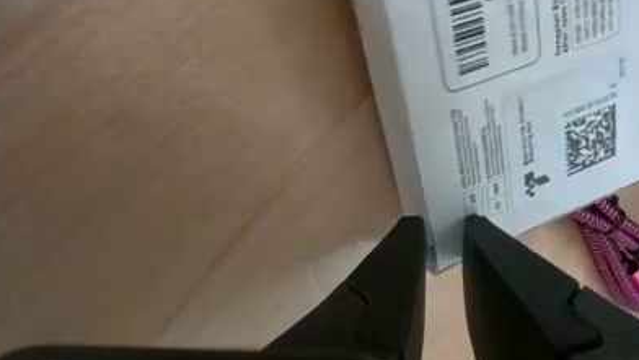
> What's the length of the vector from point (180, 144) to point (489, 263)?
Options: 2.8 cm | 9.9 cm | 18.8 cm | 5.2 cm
5.2 cm
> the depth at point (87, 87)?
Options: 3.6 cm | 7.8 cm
7.8 cm
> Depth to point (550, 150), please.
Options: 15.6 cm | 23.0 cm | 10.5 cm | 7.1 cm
10.5 cm
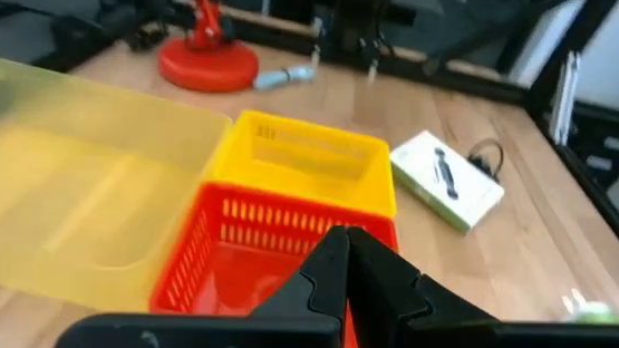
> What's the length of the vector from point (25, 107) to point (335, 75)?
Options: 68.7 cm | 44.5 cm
44.5 cm
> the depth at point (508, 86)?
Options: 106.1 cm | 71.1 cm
71.1 cm
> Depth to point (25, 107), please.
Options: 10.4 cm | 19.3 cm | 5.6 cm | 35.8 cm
35.8 cm
